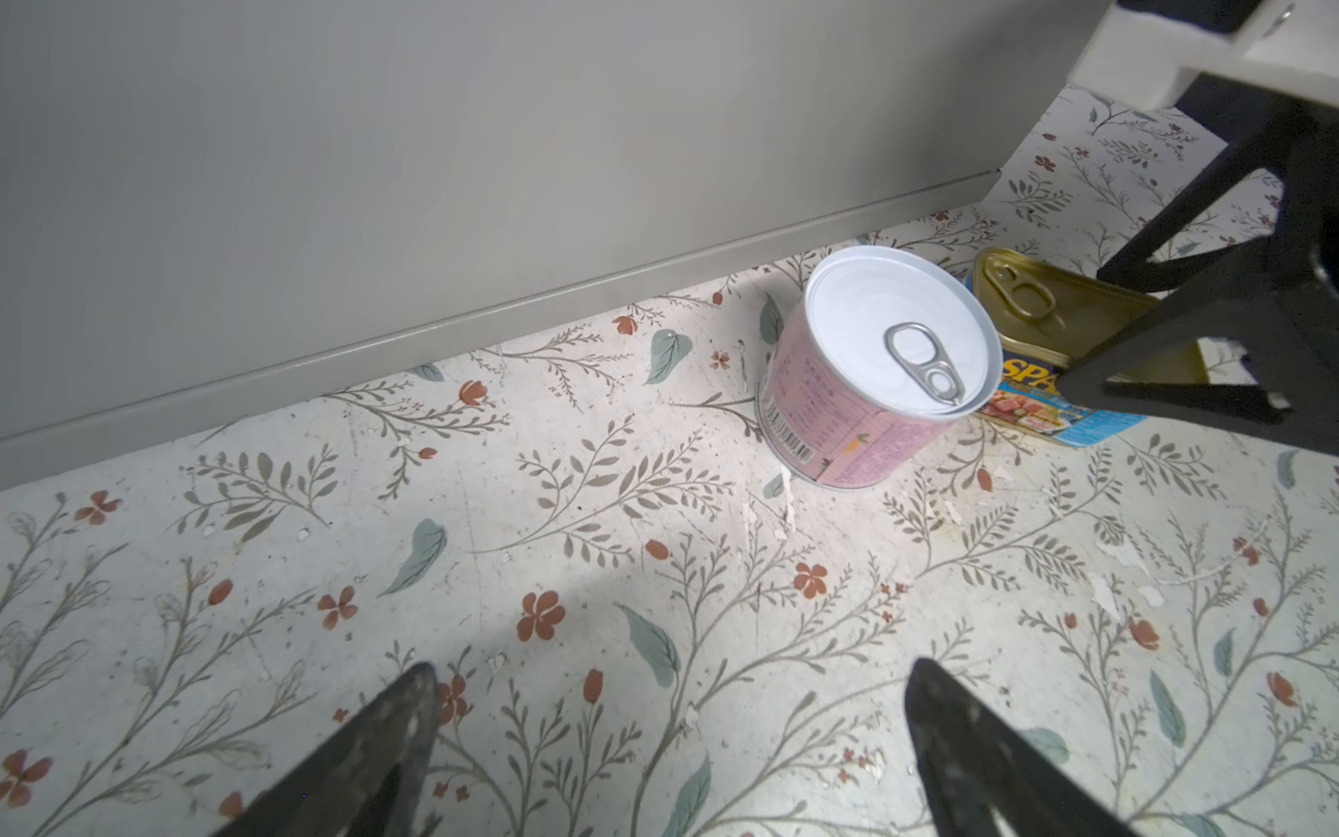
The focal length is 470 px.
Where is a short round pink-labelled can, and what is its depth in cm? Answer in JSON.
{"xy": [890, 340], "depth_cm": 16.9}
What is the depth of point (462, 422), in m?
0.20
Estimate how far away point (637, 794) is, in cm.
14.9
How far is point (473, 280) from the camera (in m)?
0.18
